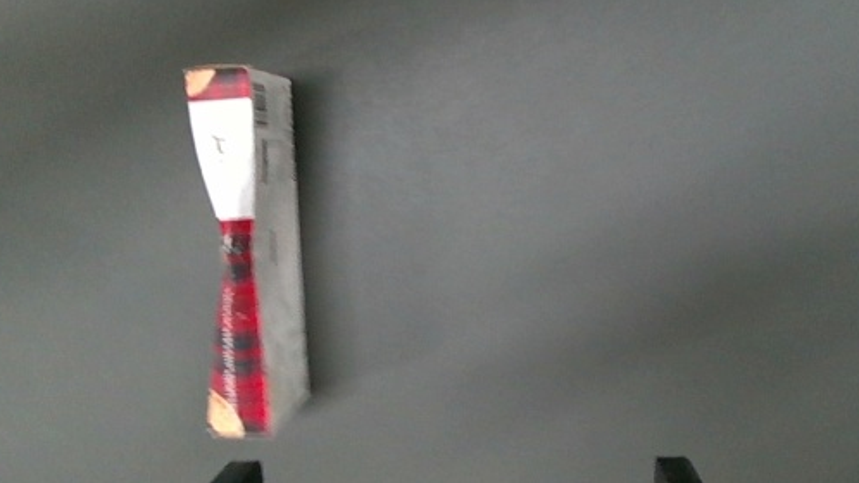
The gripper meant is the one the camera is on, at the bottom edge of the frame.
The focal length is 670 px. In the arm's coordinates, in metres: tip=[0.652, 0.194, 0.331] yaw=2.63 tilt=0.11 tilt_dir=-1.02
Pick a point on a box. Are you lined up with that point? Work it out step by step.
Box: pixel (240, 107)
Where the gripper would land: (526, 266)
Error right in the picture: about -0.171 m
Error up in the picture: about 0.111 m
Picture right, in the arm's axes = (cos(yaw), sin(yaw)) = (cos(2.63), sin(2.63)) = (-0.872, 0.490)
Picture up, in the arm's axes = (-sin(yaw), cos(yaw)) = (-0.490, -0.872)
Move = error right * picture right + error up * picture up = -0.171 * (-0.872, 0.490) + 0.111 * (-0.490, -0.872) = (0.095, -0.181) m
New position = tip + move = (0.652, 0.194) + (0.095, -0.181) = (0.747, 0.013) m
Distance to move = sqrt(0.095^2 + (-0.181)^2) = 0.204 m
Lined up (within 0.02 m)? 0.204 >= 0.02, so no
